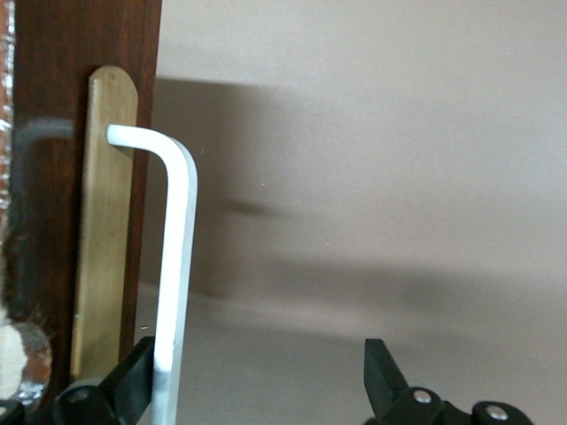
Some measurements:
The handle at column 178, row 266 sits 66 millimeters from the gripper's fingertips.
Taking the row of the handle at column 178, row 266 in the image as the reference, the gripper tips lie below it.
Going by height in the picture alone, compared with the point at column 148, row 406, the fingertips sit higher.
